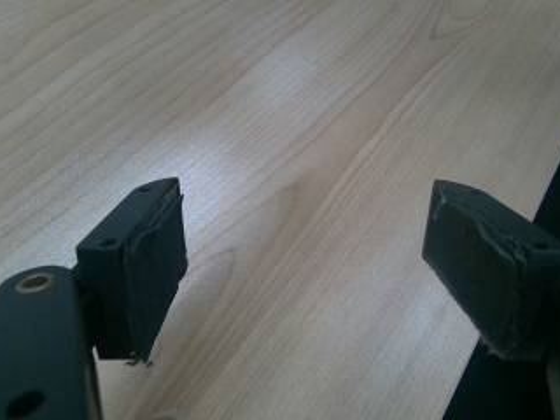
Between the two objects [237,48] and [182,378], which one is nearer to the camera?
[182,378]

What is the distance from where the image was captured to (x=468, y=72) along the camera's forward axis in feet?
0.727

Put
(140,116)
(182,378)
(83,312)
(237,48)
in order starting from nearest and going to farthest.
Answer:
1. (83,312)
2. (182,378)
3. (140,116)
4. (237,48)

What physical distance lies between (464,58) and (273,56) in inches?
4.71

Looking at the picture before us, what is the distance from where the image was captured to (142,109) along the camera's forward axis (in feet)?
0.534

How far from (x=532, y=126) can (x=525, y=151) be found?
2.1 cm

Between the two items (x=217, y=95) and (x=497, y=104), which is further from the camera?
(x=497, y=104)

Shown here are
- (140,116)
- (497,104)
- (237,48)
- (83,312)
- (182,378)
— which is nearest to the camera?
(83,312)

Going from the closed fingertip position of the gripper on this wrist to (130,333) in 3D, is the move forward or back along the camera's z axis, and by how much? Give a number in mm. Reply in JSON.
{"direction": "back", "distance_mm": 31}

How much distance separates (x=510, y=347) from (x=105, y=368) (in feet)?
0.379

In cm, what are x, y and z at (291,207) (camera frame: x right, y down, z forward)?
(0.5, -0.1, 16.1)

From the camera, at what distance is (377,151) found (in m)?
0.183

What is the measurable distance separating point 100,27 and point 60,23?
0.055ft

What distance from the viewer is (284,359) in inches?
5.38

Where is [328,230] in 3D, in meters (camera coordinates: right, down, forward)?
(0.020, 0.009, 0.161)

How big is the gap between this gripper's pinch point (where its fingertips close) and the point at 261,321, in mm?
57

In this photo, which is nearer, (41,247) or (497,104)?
(41,247)

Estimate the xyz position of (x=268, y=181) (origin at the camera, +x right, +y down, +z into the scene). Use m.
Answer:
(-0.005, -0.012, 0.163)

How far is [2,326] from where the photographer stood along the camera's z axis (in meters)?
0.061

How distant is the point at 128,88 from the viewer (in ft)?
0.542

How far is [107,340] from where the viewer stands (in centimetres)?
7.7

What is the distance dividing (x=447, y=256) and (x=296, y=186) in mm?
80

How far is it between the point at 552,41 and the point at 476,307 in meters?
0.258

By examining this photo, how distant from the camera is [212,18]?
7.54 inches

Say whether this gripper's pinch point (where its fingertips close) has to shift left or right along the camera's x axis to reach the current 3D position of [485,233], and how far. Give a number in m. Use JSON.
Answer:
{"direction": "right", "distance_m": 0.039}

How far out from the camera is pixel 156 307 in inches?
3.48

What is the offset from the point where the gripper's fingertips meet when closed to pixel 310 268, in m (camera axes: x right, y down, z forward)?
(0.007, 0.028, 0.045)
